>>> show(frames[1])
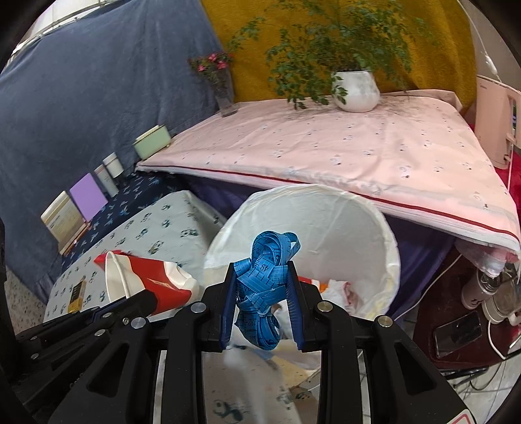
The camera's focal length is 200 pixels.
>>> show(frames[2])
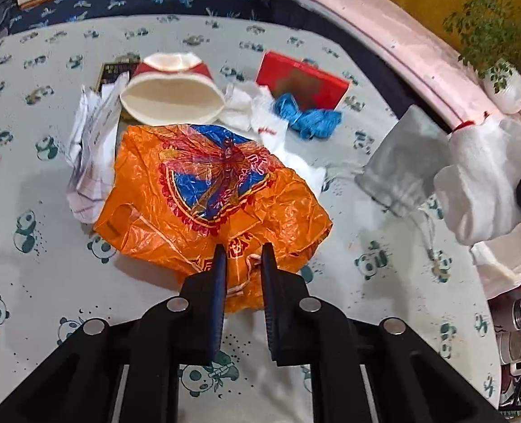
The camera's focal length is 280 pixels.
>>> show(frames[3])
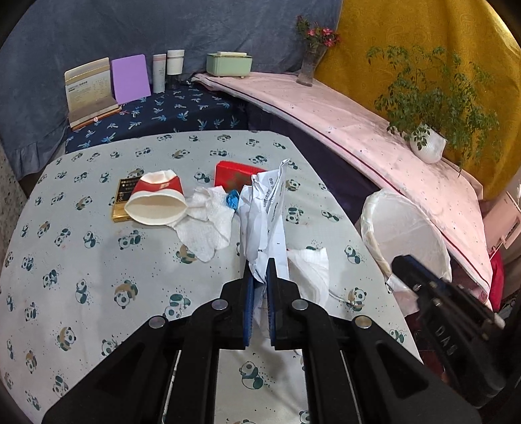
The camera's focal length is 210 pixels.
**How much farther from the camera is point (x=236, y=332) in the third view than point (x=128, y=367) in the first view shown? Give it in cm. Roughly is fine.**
2 centimeters

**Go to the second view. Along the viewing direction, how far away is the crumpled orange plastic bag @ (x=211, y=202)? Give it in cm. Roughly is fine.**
13 centimeters

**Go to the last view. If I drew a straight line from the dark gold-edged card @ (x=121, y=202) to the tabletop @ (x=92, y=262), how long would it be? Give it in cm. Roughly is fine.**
10 centimeters

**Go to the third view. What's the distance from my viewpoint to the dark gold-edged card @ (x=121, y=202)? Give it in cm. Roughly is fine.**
27 centimeters

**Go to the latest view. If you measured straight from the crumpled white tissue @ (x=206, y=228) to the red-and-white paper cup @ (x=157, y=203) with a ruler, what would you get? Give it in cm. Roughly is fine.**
8 centimeters

